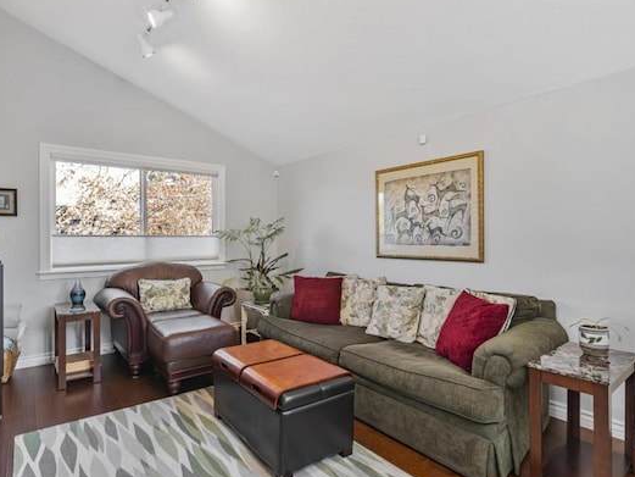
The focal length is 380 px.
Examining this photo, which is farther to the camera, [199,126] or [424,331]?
[199,126]

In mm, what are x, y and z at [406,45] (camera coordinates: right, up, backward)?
(598, 1306, -2622)

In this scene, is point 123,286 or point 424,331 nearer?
point 424,331

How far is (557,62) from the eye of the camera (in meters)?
2.43

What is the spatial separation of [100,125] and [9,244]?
4.81 ft

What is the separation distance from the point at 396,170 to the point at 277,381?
7.62ft

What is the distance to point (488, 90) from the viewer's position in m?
2.79

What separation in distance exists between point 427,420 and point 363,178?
96.0 inches

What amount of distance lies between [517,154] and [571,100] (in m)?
0.43

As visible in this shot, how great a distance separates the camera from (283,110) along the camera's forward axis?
12.6ft

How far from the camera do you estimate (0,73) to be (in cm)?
336

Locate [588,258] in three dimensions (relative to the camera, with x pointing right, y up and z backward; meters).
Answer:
(1.71, -0.13, -2.49)

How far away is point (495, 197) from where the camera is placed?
291 cm

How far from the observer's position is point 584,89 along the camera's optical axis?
2.51 metres

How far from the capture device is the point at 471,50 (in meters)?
2.50

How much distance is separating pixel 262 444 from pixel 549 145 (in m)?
2.63

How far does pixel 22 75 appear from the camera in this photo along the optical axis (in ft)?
11.4

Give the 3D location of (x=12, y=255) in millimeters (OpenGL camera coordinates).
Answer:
(-2851, -160, -3375)

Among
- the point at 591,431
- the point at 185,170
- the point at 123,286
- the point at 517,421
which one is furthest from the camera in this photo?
the point at 185,170

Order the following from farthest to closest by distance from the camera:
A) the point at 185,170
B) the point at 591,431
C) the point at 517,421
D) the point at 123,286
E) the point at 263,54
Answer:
the point at 185,170 → the point at 123,286 → the point at 263,54 → the point at 591,431 → the point at 517,421

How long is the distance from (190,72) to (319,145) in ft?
4.99

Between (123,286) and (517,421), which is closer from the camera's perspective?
(517,421)

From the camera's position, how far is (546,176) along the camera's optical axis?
2.66 m
